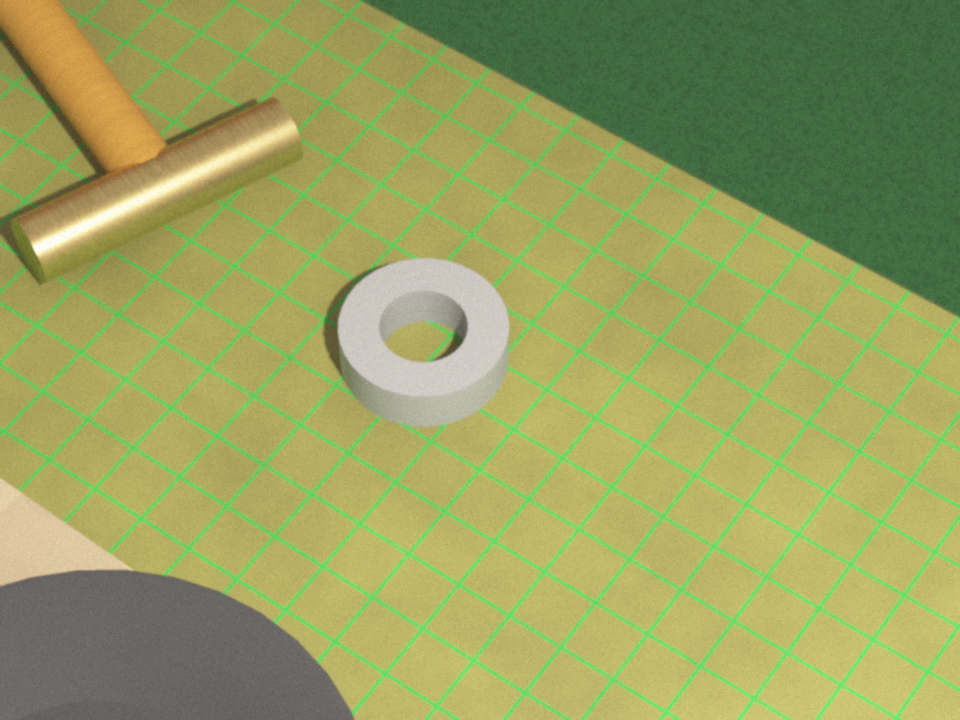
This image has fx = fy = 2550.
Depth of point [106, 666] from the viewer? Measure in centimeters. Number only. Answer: 84.7
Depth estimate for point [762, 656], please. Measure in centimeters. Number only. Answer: 86.0
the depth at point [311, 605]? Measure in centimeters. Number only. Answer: 87.1
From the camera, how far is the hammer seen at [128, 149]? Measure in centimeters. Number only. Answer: 95.6
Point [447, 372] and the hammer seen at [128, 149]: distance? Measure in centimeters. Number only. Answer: 15.5
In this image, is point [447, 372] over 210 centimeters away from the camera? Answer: no
